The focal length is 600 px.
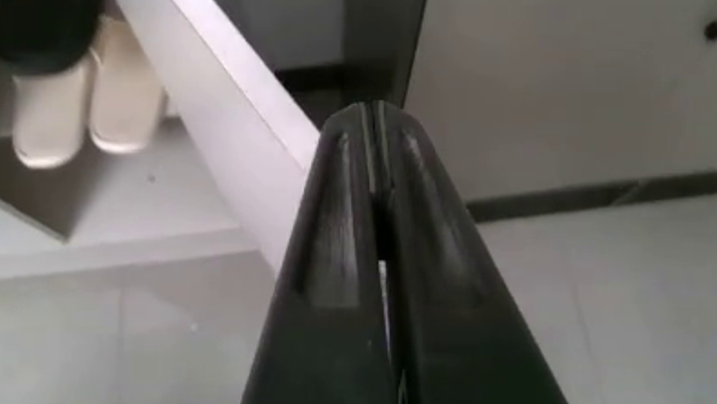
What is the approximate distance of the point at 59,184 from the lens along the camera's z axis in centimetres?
81.7

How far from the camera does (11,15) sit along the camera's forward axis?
41.9cm

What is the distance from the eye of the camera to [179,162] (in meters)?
0.829

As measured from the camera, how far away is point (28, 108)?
599mm

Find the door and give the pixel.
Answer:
[206,68]
